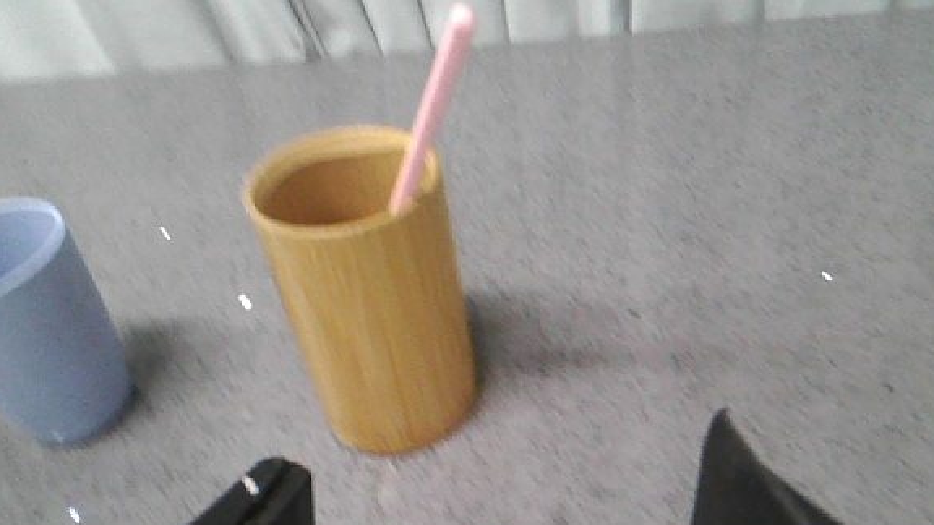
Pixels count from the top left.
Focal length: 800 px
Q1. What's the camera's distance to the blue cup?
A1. 36.1 centimetres

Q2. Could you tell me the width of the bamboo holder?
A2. 7.5 centimetres

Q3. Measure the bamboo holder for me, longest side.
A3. 15.2 centimetres

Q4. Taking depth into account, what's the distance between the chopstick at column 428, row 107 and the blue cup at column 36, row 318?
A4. 21.4 centimetres

